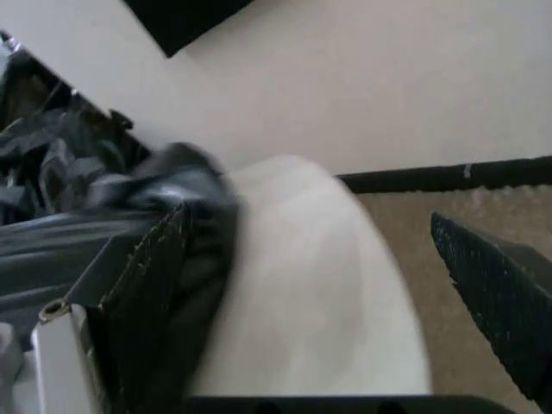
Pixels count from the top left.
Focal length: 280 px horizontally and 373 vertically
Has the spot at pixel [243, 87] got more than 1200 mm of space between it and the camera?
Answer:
No
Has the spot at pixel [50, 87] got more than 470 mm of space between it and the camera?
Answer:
Yes
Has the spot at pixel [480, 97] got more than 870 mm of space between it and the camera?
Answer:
No
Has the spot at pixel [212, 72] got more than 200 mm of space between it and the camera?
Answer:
Yes
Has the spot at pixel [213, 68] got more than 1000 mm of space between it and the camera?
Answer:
No
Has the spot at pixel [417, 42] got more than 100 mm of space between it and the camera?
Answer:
Yes
